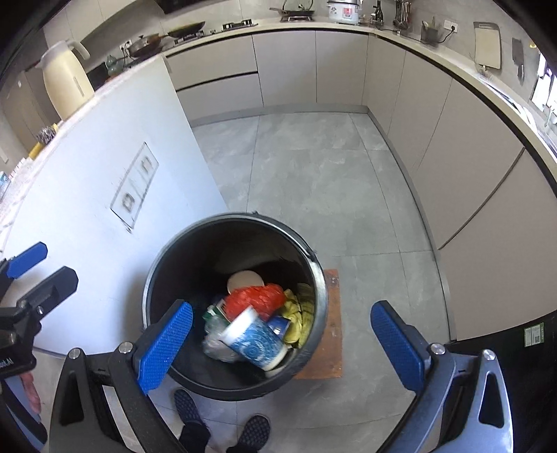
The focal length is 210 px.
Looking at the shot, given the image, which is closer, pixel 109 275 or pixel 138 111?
pixel 109 275

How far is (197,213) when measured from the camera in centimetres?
65.5

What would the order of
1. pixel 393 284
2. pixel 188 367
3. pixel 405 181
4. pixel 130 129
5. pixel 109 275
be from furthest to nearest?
1. pixel 405 181
2. pixel 393 284
3. pixel 130 129
4. pixel 109 275
5. pixel 188 367

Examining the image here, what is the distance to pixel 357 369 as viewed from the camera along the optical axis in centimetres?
71.6

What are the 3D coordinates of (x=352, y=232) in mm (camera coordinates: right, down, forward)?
(353, -38, 1004)

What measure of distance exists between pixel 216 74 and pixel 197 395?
1.99m

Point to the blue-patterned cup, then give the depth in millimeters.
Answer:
(256, 343), 277 millimeters

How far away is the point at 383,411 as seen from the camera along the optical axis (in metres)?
0.60

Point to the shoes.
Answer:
[256,434]

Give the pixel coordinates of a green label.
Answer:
(534, 334)

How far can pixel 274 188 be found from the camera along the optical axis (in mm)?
1173

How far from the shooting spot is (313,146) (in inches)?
52.05

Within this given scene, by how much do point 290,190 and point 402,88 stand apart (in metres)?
0.92

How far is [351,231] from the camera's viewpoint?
1010mm

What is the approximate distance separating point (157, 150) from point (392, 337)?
0.55 m

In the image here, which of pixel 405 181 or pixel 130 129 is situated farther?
pixel 405 181

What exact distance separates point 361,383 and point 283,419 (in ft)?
1.16

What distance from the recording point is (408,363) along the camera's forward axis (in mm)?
62

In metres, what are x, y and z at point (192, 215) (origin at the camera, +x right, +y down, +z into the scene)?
(-0.274, -0.077, 0.622)

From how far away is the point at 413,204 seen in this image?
104.6cm
